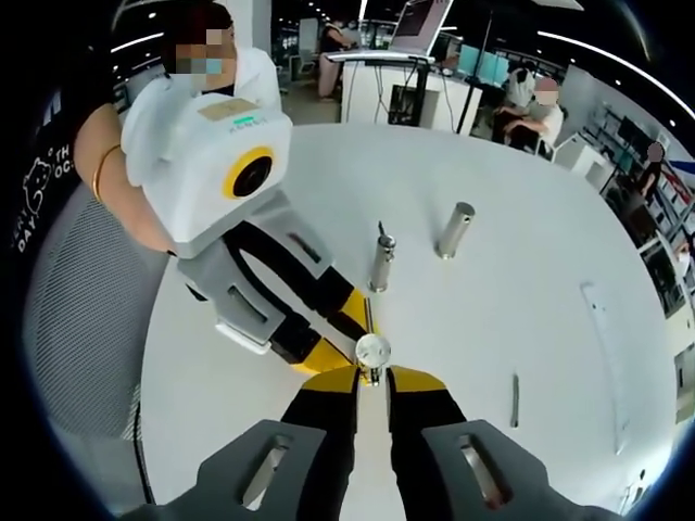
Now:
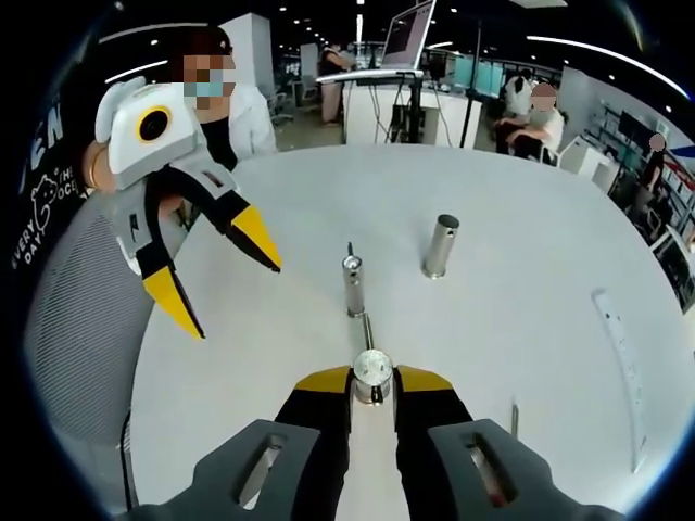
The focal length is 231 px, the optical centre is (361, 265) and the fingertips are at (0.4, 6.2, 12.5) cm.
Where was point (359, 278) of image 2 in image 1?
[392, 256]
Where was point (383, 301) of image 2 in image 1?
[399, 277]
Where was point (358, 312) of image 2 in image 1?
[380, 286]
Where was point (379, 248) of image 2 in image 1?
[395, 227]
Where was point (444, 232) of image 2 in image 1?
[461, 218]
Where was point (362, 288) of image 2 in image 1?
[390, 265]
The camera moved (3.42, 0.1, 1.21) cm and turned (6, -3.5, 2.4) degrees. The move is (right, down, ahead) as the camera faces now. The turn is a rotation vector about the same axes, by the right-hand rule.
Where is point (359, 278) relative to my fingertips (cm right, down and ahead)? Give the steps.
In image 1: (392, 256)
Lens distortion: small
With the camera's turn undone = (392, 256) rotated by (-6, 3.5, -2.4) degrees = (407, 279)
Shift in x = 407 - 359 = 48 px
Pixels from centre = 407 - 361 = 46 px
Depth = (focal length × move right - pixels from centre × move ahead) / shift = (231 × 3.42 - 46 × 1.21) / 48 = (790.02 - 55.66) / 48 = 734.36 / 48 = 15.3 cm
Right of the camera = (x - centre x) × depth / focal length = (359 - 361) × 15.3 / 231 = -0.1 cm
Down from the camera = (y - centre y) × depth / focal length = (278 - 265) × 15.3 / 231 = 0.9 cm
From the fingertips = (right, down, depth) - fingertips = (-0.1, 0.9, 15.3) - (0.4, 6.2, 12.5) = (-0.5, -5.3, 2.8) cm
Between the fingers? no
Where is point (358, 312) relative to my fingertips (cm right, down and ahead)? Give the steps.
In image 1: (380, 286)
Lens distortion: small
With the camera's turn undone = (380, 286) rotated by (-6, 3.5, -2.4) degrees = (396, 310)
Shift in x = 396 - 358 = 38 px
Pixels from centre = 396 - 361 = 35 px
Depth = (focal length × move right - pixels from centre × move ahead) / shift = (231 × 3.42 - 35 × 1.21) / 38 = (790.02 - 42.35) / 38 = 747.67 / 38 = 19.7 cm
Right of the camera = (x - centre x) × depth / focal length = (358 - 361) × 19.7 / 231 = -0.3 cm
Down from the camera = (y - centre y) × depth / focal length = (312 - 265) × 19.7 / 231 = 4.0 cm
From the fingertips = (right, down, depth) - fingertips = (-0.3, 4.0, 19.7) - (0.4, 6.2, 12.5) = (-0.7, -2.2, 7.2) cm
Between the fingers? no
